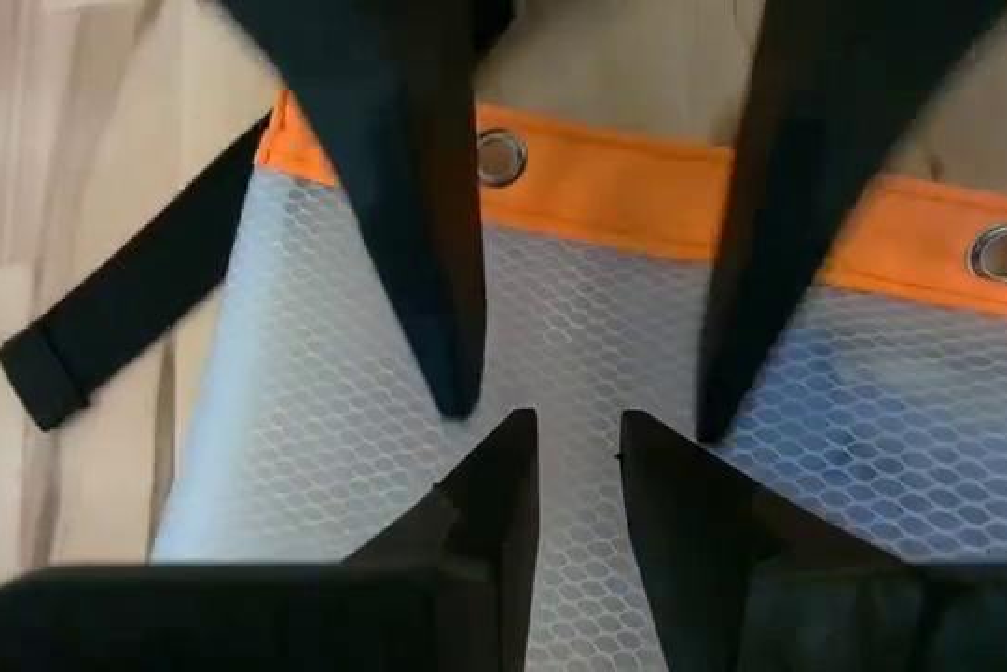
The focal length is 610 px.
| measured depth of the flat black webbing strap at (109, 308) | 15.9 centimetres |
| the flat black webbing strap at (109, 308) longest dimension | 8.0 centimetres |
